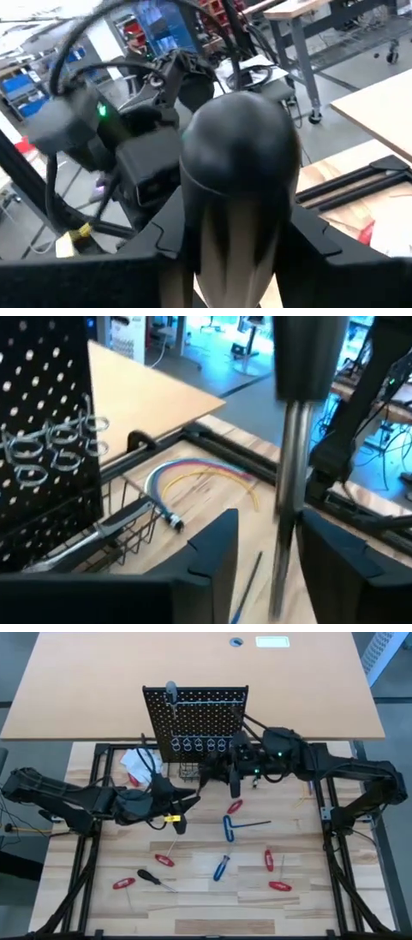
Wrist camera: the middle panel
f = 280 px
<question>The silver shaft @ (288, 490), left or right of the fingertips, and how much? Tell me briefly.</question>
<answer>0.6 centimeters right.</answer>
<question>The handle @ (307, 351), left or right of the fingertips, and how much? Tell me briefly.</question>
<answer>1.0 centimeters right.</answer>
<question>How far back from the lens is the silver shaft @ (288, 490)? Tell me briefly.</question>
<answer>Estimated at 9.8 centimeters.</answer>
<question>I want to know how far the handle @ (307, 351) is from the camera. Tell me briefly.</question>
<answer>Roughly 8.2 centimeters.</answer>
<question>you need to point at the handle @ (307, 351) - up or down in your camera picture? Tell me briefly.</question>
<answer>Up.</answer>
